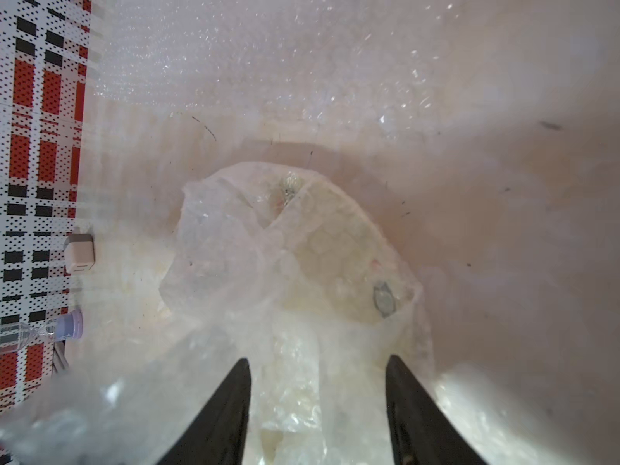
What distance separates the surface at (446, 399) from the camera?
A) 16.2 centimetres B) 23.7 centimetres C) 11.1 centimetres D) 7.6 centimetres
C
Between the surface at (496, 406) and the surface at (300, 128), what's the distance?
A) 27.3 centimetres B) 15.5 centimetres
B
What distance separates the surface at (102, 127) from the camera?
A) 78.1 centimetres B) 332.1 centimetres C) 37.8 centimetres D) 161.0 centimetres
C
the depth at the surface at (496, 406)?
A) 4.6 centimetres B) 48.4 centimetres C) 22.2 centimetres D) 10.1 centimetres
D
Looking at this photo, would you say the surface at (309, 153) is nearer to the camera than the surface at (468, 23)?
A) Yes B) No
B
